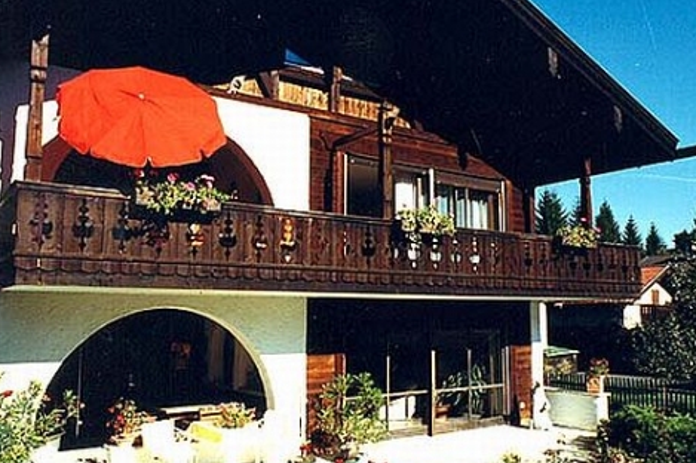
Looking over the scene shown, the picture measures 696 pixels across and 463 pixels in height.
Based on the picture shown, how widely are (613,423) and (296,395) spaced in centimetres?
591

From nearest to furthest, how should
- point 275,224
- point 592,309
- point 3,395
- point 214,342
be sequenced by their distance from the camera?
point 3,395 < point 275,224 < point 214,342 < point 592,309

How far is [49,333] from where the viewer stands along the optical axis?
33.1ft

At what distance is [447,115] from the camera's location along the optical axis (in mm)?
15473

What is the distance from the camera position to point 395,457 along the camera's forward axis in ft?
38.9

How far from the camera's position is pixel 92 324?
412 inches

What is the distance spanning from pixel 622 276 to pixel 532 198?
9.52ft

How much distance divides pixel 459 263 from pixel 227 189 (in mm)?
4691

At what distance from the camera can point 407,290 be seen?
38.8 feet

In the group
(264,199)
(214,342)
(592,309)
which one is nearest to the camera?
(264,199)

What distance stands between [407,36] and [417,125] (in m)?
1.99

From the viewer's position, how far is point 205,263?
31.5 feet

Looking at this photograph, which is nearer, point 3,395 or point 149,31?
point 3,395

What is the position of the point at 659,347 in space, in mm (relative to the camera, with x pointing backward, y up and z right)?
(-18462, -3264, 8740)

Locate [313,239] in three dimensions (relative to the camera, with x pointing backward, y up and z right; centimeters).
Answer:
(-1082, -13, -54)

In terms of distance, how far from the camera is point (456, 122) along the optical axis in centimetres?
1555

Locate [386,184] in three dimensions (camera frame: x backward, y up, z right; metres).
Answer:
(-11.92, 0.83, 0.69)

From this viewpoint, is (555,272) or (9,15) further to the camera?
(555,272)

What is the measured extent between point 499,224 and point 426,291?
4644 mm

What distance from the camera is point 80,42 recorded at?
37.0 ft

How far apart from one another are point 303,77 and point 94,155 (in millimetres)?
5459

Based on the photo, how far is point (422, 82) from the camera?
15305 mm
